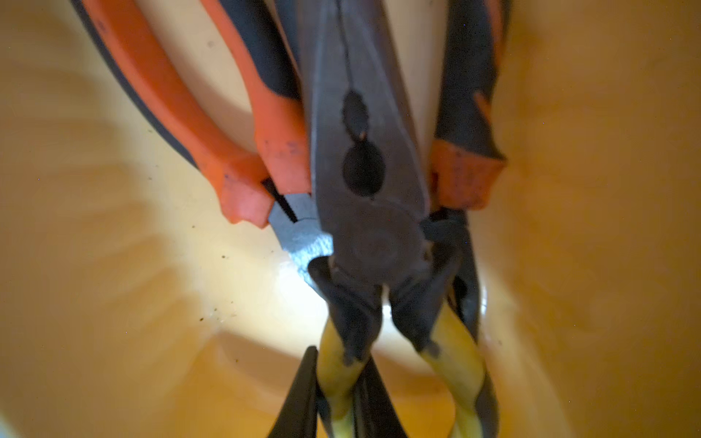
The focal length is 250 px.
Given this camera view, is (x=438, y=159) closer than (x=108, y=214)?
Yes

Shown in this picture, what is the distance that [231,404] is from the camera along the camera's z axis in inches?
5.05

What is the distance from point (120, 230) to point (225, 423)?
0.325 feet

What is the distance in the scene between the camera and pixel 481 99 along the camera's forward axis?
0.061 metres

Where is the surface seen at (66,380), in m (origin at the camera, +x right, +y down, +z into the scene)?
(-0.096, 0.053, 0.086)

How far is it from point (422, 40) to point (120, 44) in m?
0.090

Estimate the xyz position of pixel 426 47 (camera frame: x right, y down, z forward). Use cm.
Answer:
(2.6, -4.9, 7.6)

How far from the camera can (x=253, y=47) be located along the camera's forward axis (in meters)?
0.067

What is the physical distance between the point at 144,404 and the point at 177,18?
0.144 metres

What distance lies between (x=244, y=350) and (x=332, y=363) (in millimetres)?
83

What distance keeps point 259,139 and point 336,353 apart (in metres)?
0.062

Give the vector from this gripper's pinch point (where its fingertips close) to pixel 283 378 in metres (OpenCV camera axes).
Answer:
(-0.031, 0.028, 0.035)

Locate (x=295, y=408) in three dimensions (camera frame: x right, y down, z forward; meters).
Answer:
(-0.011, 0.044, 0.061)

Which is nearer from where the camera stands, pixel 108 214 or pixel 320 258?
pixel 320 258

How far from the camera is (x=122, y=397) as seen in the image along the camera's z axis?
10.0 centimetres

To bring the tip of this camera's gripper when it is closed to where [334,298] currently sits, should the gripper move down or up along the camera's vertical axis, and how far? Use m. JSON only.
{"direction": "up", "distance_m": 0.031}

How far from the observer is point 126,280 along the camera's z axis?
101 mm

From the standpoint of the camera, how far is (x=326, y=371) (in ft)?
0.229

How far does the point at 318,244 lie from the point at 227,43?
6.2cm

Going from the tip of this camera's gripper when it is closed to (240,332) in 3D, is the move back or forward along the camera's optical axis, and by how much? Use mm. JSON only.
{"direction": "forward", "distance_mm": 31}

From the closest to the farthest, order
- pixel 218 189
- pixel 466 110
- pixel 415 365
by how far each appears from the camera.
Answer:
1. pixel 466 110
2. pixel 218 189
3. pixel 415 365

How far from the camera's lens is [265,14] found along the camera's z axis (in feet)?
0.220

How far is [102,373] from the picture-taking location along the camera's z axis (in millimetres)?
95

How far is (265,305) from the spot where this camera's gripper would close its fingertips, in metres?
0.045

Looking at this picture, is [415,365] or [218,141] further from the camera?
[415,365]

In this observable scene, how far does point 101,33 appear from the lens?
0.234 feet

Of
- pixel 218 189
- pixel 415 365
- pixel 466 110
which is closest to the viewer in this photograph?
pixel 466 110
